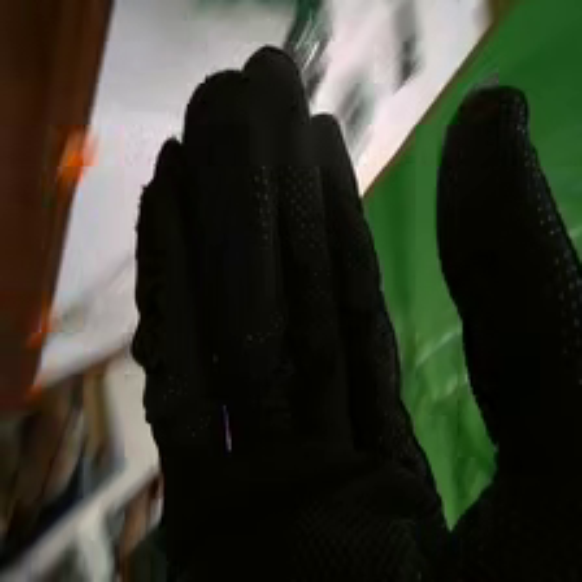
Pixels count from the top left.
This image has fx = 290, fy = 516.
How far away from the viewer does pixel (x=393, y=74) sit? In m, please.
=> 0.29 m
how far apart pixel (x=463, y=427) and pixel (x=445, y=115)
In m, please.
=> 0.75 m
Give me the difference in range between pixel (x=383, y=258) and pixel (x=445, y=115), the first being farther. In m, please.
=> 0.20 m
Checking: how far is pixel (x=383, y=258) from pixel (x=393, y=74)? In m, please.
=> 1.14 m
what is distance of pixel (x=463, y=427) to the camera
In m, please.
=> 1.26 m
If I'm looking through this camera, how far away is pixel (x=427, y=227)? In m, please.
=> 1.26 m
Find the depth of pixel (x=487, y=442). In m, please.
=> 1.22 m
